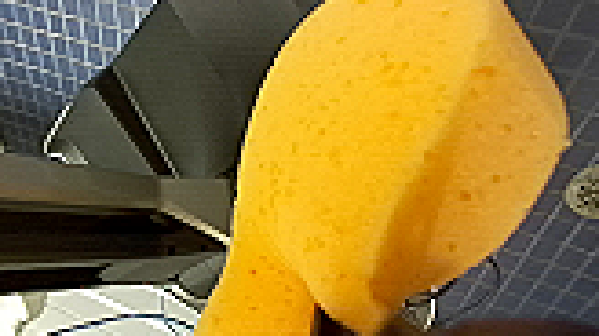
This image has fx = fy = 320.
The distance from the camera to the spot at [140, 301] is 111 cm.
The distance from the camera to the spot at [228, 27] is 35 cm.
The distance from the camera to the spot at [173, 151] is 48 cm.
